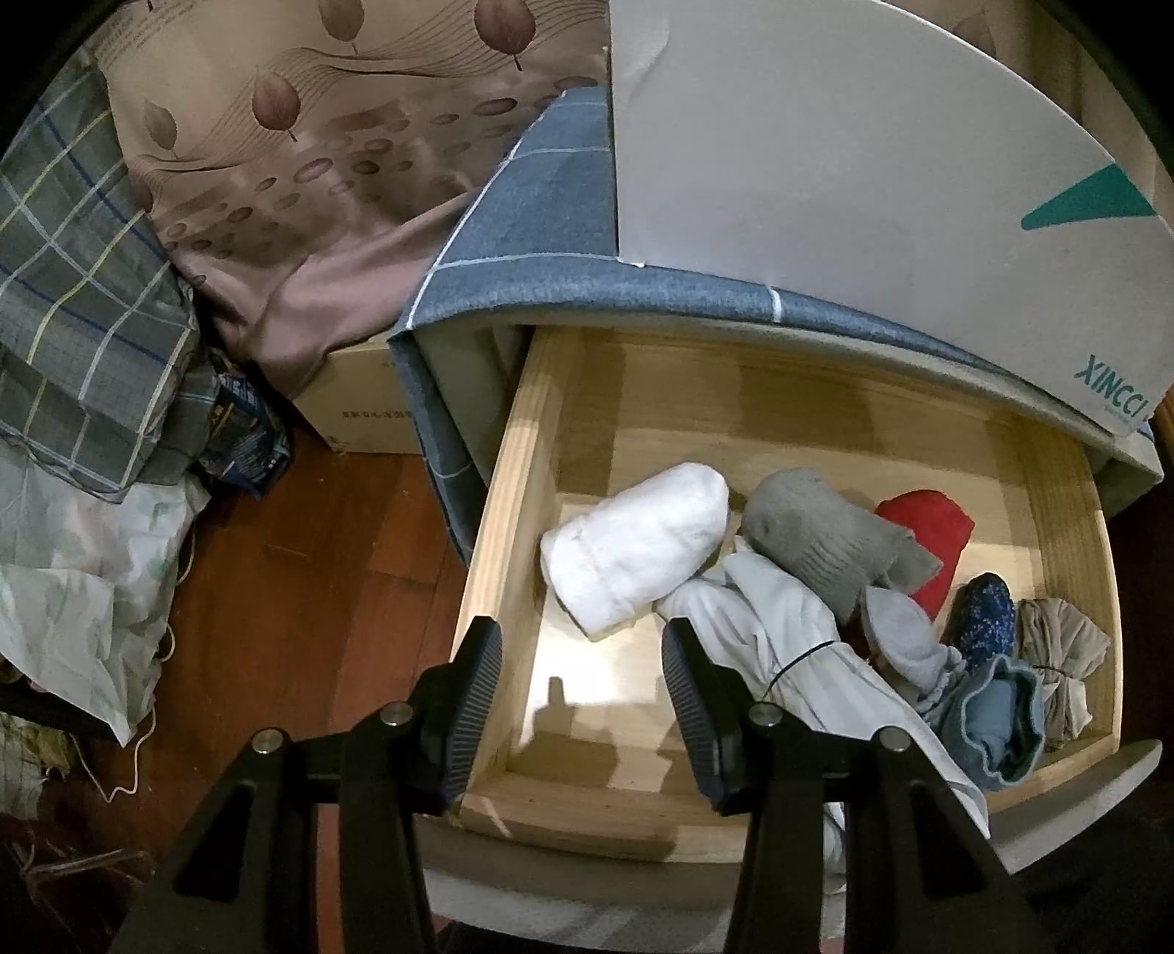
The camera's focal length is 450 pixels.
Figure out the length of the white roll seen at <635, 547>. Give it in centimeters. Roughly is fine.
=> Approximately 9 cm.
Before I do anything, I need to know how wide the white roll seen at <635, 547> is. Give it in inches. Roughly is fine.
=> Around 2 in, I'd say.
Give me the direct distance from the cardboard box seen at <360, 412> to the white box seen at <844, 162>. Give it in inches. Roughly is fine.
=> 24 in or so.
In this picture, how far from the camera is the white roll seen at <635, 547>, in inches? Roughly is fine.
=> Looks like 8 in.
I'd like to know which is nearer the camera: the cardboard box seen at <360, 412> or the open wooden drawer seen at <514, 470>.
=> The open wooden drawer is nearer the lens.
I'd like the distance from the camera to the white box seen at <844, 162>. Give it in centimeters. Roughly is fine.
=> It's 9 cm away.
